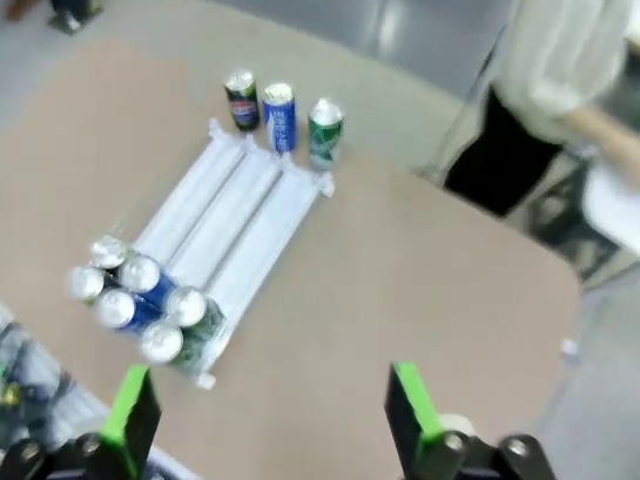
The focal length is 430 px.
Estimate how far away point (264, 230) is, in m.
0.679
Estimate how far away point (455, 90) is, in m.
1.825
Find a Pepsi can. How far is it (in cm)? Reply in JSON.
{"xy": [142, 275], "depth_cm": 52.1}
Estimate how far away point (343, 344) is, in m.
0.612
